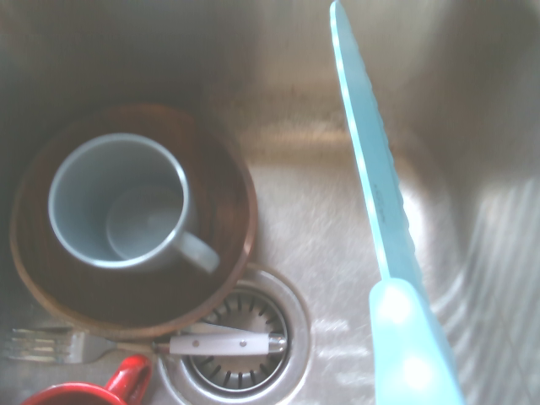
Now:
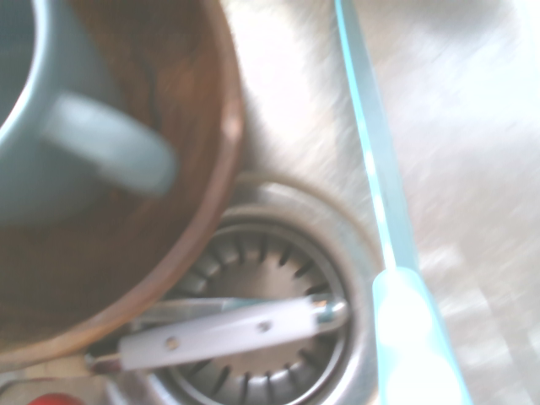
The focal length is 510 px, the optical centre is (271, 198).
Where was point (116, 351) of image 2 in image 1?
[168, 342]
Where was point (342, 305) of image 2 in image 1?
[285, 340]
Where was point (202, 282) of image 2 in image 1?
[215, 316]
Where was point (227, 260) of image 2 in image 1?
[231, 307]
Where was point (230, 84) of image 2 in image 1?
[248, 227]
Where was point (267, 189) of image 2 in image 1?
[261, 273]
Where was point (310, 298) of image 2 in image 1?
[270, 334]
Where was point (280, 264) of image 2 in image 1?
[259, 314]
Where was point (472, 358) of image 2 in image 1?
[343, 380]
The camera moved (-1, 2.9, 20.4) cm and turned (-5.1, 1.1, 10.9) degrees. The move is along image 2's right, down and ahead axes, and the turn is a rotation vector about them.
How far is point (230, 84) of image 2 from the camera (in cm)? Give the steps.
In image 1: (248, 227)
Lens distortion: small
Corrected for the turn = (248, 227) rotated by (5.1, -1.1, -10.9) degrees = (240, 187)
Shift in y = 187 - 84 = 103 px
Pixels from centre = 187 - 198 = -11 px
Depth = (focal length * move down - pixels from centre * move ahead) / shift = (510 * 2.9 - (-11) * 20.4) / 103 = (1479 - (-224.4)) / 103 = 1703.4 / 103 = 16.5 cm
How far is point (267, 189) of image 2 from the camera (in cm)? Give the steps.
In image 1: (261, 273)
Lens distortion: small
Corrected for the turn = (261, 273) rotated by (5.1, -1.1, -10.9) degrees = (261, 229)
Shift in y = 229 - 189 = 40 px
Pixels from centre = 229 - 198 = 31 px
Depth = (focal length * move down - pixels from centre * move ahead) / shift = (510 * 2.9 - 31 * 20.4) / 40 = (1479 - 632.4) / 40 = 846.6 / 40 = 21.2 cm
